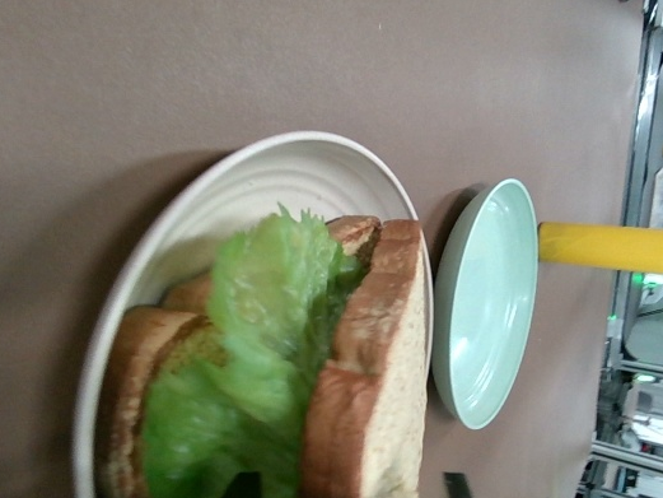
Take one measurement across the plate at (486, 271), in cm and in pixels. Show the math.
Actual size ≈ 19.6 cm
Opposite edges: (477, 428), (491, 187)
Size in the image = √((491 - 477)² + (428 - 187)²) = 241 px
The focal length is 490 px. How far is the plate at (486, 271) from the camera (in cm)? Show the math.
Distance from the camera = focal length × actual size / size in the image = 490 × 19.6 / 241 = 39.9 cm
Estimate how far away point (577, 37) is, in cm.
61.4
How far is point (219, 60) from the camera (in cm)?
17.6
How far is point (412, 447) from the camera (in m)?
0.154
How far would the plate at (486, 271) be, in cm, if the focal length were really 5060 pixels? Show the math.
Distance from the camera = focal length × actual size / size in the image = 5060 × 19.6 / 241 = 411.5 cm
